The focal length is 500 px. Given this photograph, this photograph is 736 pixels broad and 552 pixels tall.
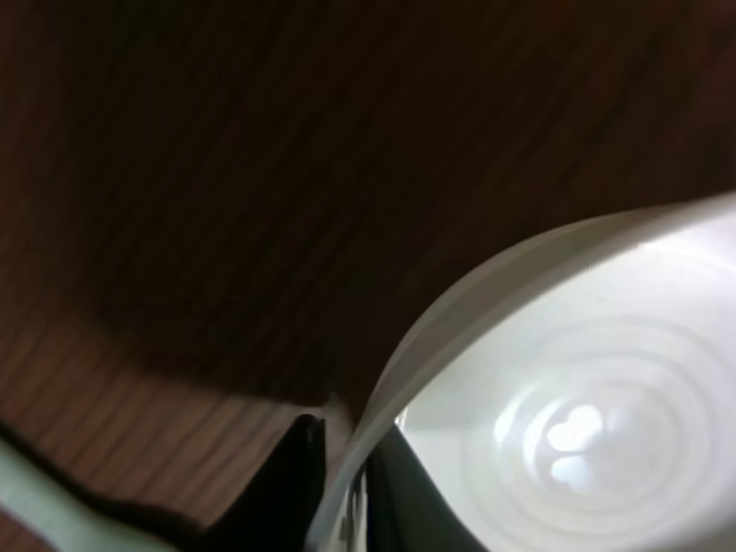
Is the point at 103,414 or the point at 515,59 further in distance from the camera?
the point at 103,414

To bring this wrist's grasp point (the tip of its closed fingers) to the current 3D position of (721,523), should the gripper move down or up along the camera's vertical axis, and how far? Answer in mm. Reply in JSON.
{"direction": "down", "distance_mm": 20}

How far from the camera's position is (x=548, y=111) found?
0.089m

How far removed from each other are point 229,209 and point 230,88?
2.2 cm

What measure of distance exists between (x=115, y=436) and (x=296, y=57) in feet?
0.293

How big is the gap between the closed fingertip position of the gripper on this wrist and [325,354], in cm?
2.0

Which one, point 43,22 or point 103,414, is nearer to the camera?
point 43,22

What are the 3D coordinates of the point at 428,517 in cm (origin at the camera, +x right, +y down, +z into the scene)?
(0.7, 3.0, 6.2)

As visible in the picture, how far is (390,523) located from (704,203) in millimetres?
79

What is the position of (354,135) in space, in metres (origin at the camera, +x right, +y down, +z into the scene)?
(-0.002, -0.025, 0.090)

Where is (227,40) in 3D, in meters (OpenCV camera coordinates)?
(-0.025, -0.041, 0.086)

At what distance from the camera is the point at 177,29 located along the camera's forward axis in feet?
0.279

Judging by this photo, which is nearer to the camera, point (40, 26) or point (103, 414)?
point (40, 26)

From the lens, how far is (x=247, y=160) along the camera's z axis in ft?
0.300

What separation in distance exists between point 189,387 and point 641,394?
94mm

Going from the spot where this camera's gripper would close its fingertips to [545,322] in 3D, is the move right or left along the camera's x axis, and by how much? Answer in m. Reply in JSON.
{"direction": "right", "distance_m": 0.040}

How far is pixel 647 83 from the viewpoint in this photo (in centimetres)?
8.8

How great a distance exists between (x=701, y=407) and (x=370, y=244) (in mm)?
76

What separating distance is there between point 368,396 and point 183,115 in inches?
2.60

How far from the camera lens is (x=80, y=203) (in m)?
0.094

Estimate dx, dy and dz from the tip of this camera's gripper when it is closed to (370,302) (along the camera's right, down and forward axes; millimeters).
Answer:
(6, -29, 4)

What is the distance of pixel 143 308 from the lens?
10.0 cm

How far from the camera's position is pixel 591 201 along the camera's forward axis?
0.093 meters

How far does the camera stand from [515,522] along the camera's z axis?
0.371ft

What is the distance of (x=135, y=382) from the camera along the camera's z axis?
10.5 cm
